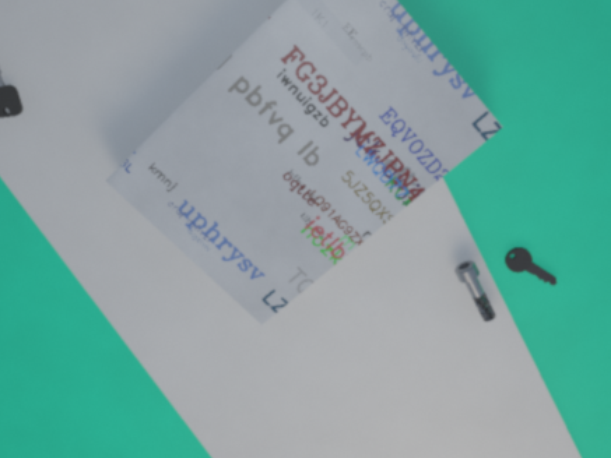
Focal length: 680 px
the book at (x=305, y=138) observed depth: 424 millimetres
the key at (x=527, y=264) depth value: 473 millimetres
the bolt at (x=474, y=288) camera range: 470 millimetres
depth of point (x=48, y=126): 457 millimetres
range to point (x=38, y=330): 519 millimetres
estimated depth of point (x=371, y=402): 525 millimetres
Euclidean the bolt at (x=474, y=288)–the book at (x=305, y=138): 159 millimetres
